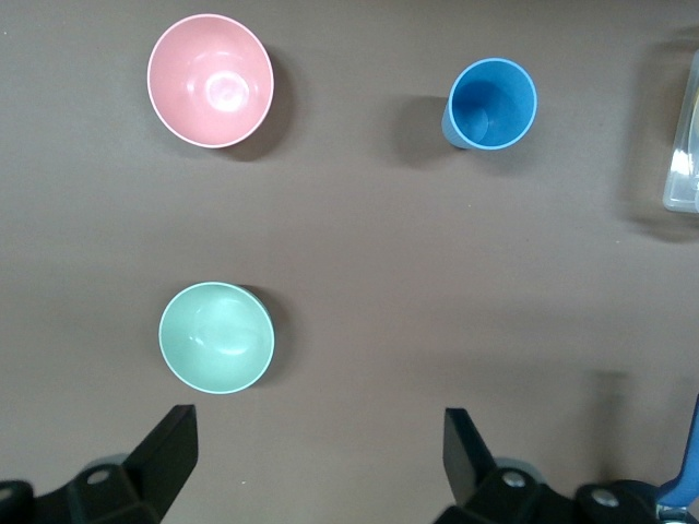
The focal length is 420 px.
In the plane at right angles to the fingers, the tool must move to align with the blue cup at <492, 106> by 6.7 in to the right and 7.8 in up.
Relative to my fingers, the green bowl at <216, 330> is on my left.
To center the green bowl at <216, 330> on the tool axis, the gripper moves 6.2 in to the left and 2.7 in down.
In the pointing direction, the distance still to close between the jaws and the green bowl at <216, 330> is 14.5 in.
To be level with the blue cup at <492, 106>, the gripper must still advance 13.0 in.
